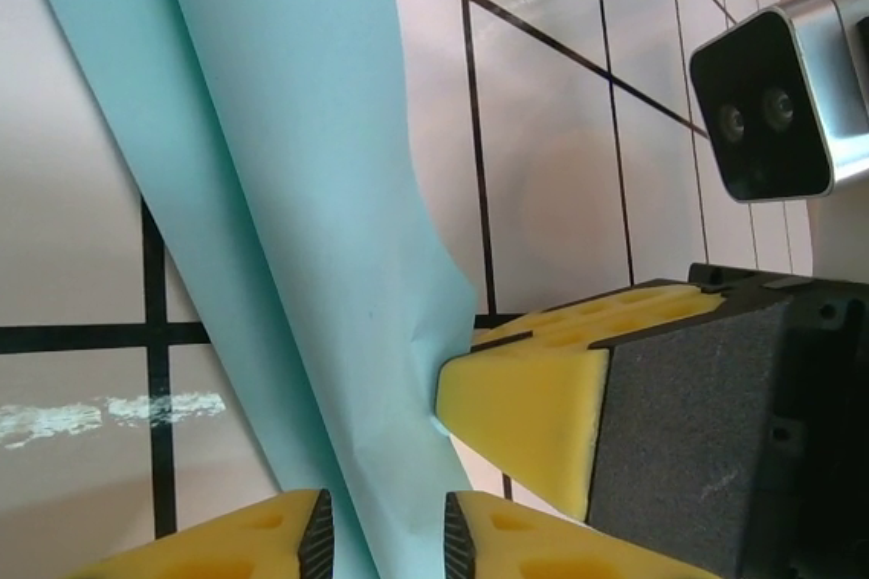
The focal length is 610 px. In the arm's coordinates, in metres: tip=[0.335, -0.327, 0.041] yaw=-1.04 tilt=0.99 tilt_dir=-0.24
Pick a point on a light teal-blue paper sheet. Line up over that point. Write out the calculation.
Light teal-blue paper sheet: at (350, 275)
Where the gripper would land: (267, 498)
Gap right in the picture ≈ 0.012 m
Gap up in the picture ≈ 0.044 m
Picture right, in the arm's axes = (cos(yaw), sin(yaw)) = (cos(-1.04), sin(-1.04)) = (0.506, -0.862)
Picture up, in the arm's axes = (-sin(yaw), cos(yaw)) = (0.862, 0.506)
Move = gap right × picture right + gap up × picture up = 0.012 × (0.506, -0.862) + 0.044 × (0.862, 0.506) = (0.044, 0.012) m
Goal = tip + move = (0.335, -0.327) + (0.044, 0.012) = (0.379, -0.315) m
Distance to move = √(0.044² + 0.012²) = 0.046 m
Lined up to begin with (within 0.02 m)? 0.046 ≥ 0.02, so no
